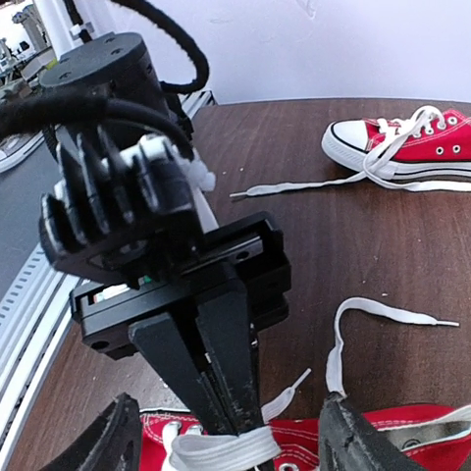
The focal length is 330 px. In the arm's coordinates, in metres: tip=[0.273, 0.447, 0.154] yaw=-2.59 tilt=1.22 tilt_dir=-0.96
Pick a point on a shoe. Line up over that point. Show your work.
Shoe: at (437, 142)
Where the gripper would land: (240, 427)
Error right in the picture ≈ 0.216 m
Error up in the picture ≈ 0.245 m
Picture right, in the arm's axes = (cos(yaw), sin(yaw)) = (cos(-2.59), sin(-2.59)) = (-0.852, -0.524)
Picture up, in the arm's axes = (-sin(yaw), cos(yaw)) = (0.524, -0.852)
Move = error right × picture right + error up × picture up = 0.216 × (-0.852, -0.524) + 0.245 × (0.524, -0.852) = (-0.056, -0.322) m
Target = tip + move = (0.273, 0.447) + (-0.056, -0.322) = (0.217, 0.125) m
Length of the move = √((-0.056)² + (-0.322)²) = 0.327 m
Lined up before moving (within 0.02 m)? 0.327 ≥ 0.02, so no
